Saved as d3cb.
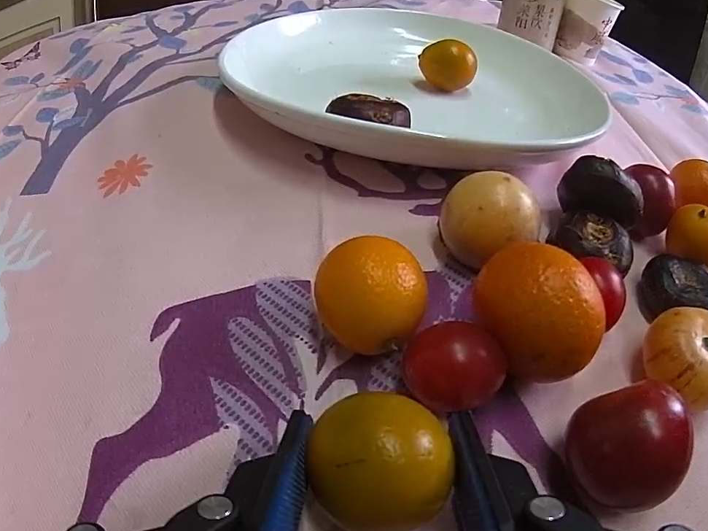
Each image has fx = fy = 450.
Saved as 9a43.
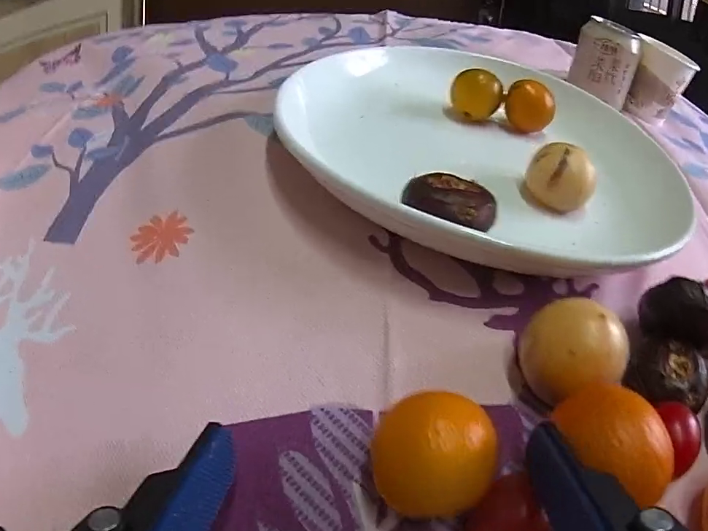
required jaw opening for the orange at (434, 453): 3.5 cm
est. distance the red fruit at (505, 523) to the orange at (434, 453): 2.8 cm
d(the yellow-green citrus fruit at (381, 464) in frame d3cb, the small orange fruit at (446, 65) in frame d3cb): 26.3 cm
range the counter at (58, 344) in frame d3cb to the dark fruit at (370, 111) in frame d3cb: 16.8 cm
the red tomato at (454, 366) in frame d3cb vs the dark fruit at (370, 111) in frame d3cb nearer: the red tomato
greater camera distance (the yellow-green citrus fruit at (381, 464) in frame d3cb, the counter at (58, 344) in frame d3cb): the counter
